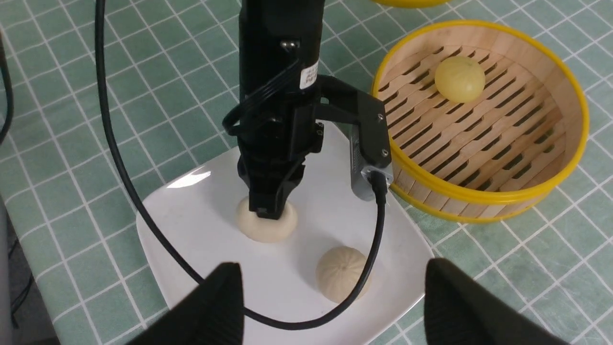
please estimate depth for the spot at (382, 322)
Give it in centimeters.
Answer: 40.5 cm
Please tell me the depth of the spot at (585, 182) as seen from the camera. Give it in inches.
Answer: 19.4 in
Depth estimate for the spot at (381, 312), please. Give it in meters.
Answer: 0.415 m
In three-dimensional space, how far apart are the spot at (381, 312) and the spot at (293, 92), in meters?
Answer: 0.237 m
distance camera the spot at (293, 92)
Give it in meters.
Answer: 0.287 m
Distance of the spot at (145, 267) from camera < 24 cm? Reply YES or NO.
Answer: NO
